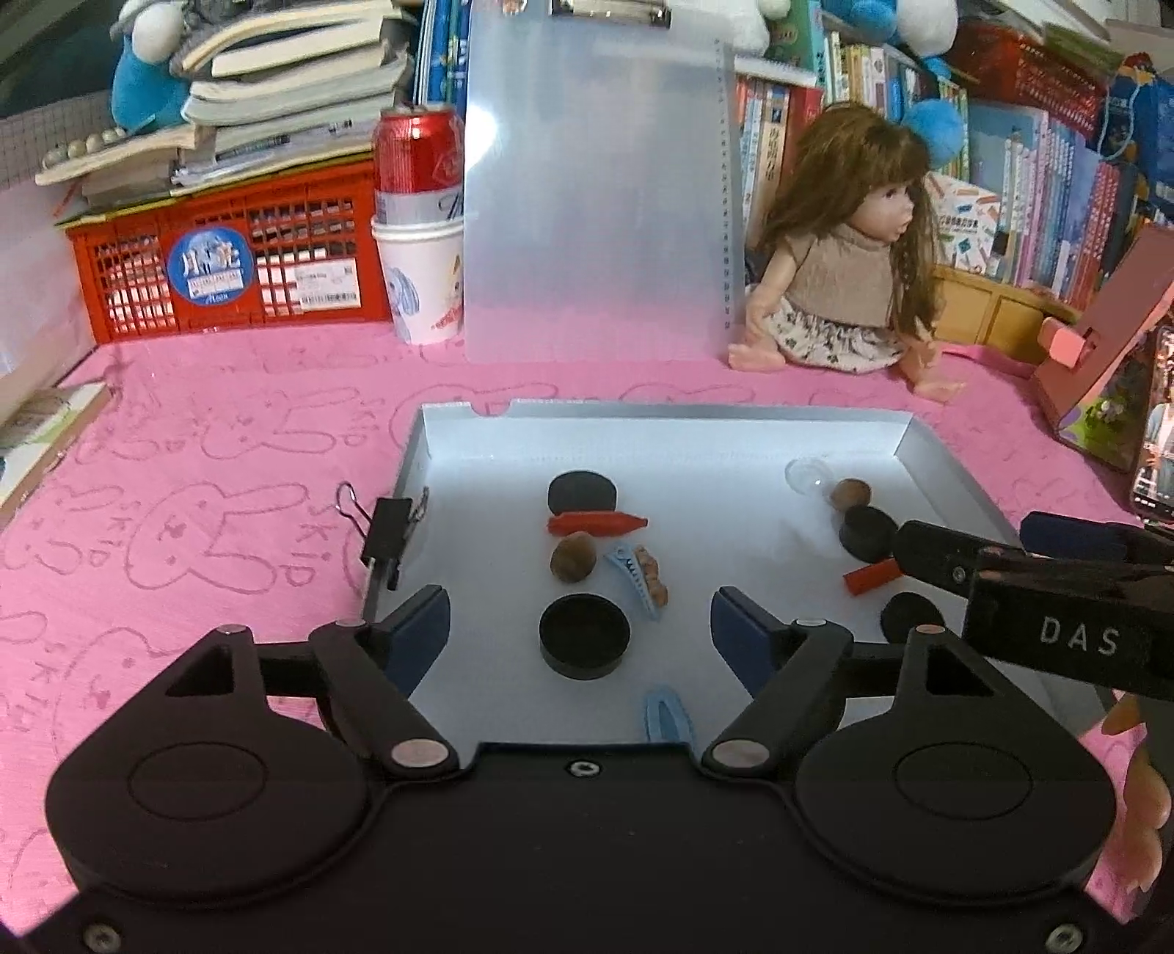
Operator: If you spun the picture half a turn, which of the black round cap seen at [585, 634] or the seated doll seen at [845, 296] would sit higher in the frame?
Robot: the black round cap
Operator: Would the part of the red crate seen at [295, 220] be in the half of this photo touching the neighbouring image if the neighbour went on the right?
Robot: no
Operator: Would it be a mistake to describe the seated doll as being to the left of the black round cap seen at [585, 634] in this photo?
Robot: yes
Operator: If the robot turns its camera a little to the left, does the seated doll move toward the middle of the view?
Robot: no
Operator: Counting pixel columns from the left edge, does the red crate seen at [295, 220] come before the middle column?
Robot: yes
